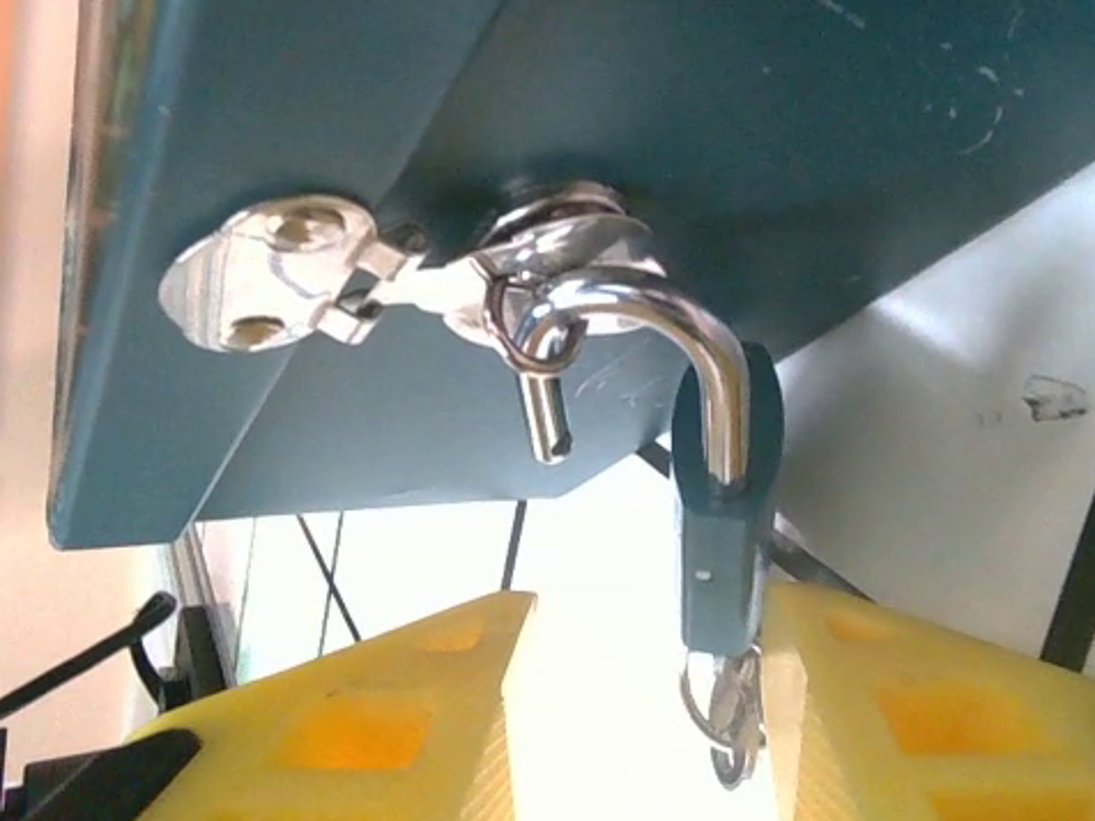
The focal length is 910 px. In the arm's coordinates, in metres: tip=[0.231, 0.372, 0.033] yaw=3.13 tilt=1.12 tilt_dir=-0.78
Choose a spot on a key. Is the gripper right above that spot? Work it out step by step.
Key: pixel (723, 716)
Where the gripper would land: (682, 631)
Offset right in the picture: about -0.015 m, ignoring height (the point only appears right of the landing spot because of the viewpoint)
Offset up in the picture: about -0.012 m
Picture right, in the arm's axes = (cos(yaw), sin(yaw)) = (cos(3.13), sin(3.13)) = (-1.000, 0.012)
Picture up, in the arm's axes = (-sin(yaw), cos(yaw)) = (-0.012, -1.000)
Move = offset right * picture right + offset up * picture up = -0.015 * (-1.000, 0.012) + (-0.012) * (-0.012, -1.000) = (0.015, 0.012) m
Target = tip + move = (0.231, 0.372) + (0.015, 0.012) = (0.246, 0.384) m
Length of the move = sqrt(0.015^2 + 0.012^2) = 0.019 m
Lined up (within 0.02 m)? 0.019 < 0.02, so yes
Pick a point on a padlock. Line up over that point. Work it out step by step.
Padlock: pixel (711, 532)
Where the gripper would land: (682, 631)
Offset right in the picture: about 0.016 m
Offset up in the picture: about 0.011 m
Picture right, in the arm's axes = (cos(yaw), sin(yaw)) = (cos(3.13), sin(3.13)) = (-1.000, 0.012)
Picture up, in the arm's axes = (-sin(yaw), cos(yaw)) = (-0.012, -1.000)
Move = offset right * picture right + offset up * picture up = 0.016 * (-1.000, 0.012) + 0.011 * (-0.012, -1.000) = (-0.016, -0.011) m
Target = tip + move = (0.231, 0.372) + (-0.016, -0.011) = (0.215, 0.361) m
Length of the move = sqrt((-0.016)^2 + (-0.011)^2) = 0.019 m
Lined up before moving (within 0.02 m)? 0.019 < 0.02, so yes
